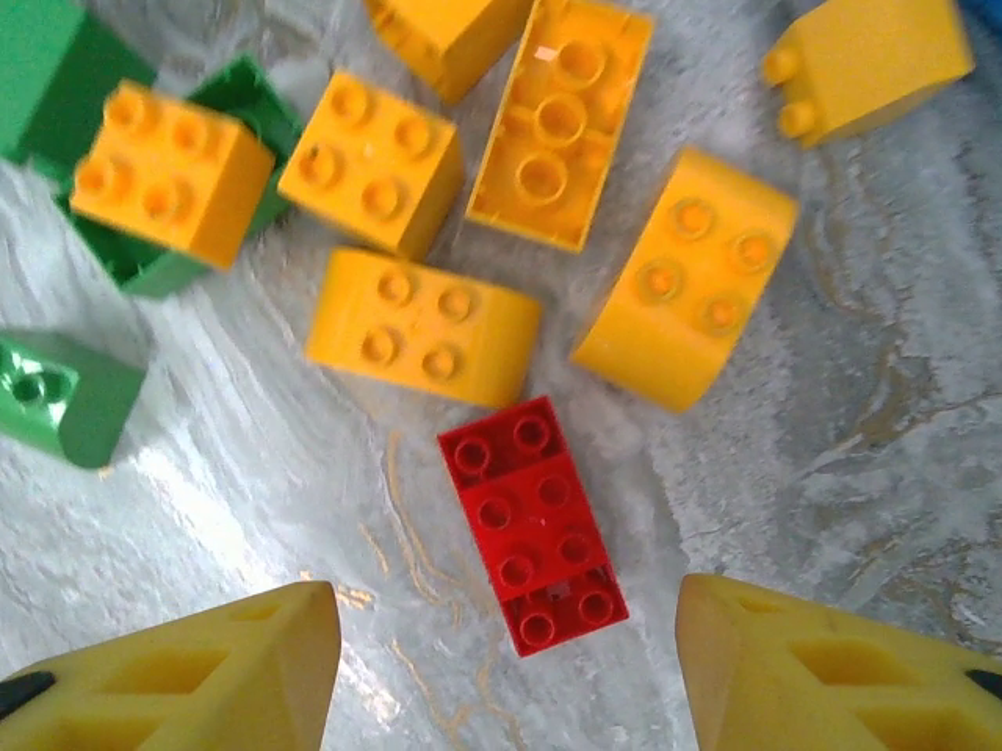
From the camera's viewpoint, on which side of the red lego brick at (486, 449) is the orange-yellow brick at (663, 337) located: right or left?
right

If you wanted to hide one of these under the other, which would go underneath, the red lego brick at (486, 449) or the orange-yellow brick at (663, 337)?
the red lego brick

The orange-yellow brick at (663, 337) is bigger than the red lego brick at (486, 449) in real life: true or false?
true

Suppose a hand passes sideways just in front of the lens, blocking the red lego brick at (486, 449) later than the orange-yellow brick at (663, 337). From which side, left or right, did it enter?
right

